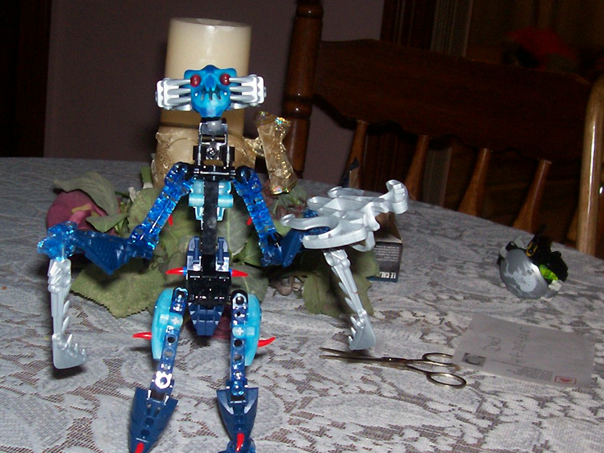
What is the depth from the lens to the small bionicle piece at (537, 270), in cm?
112.3
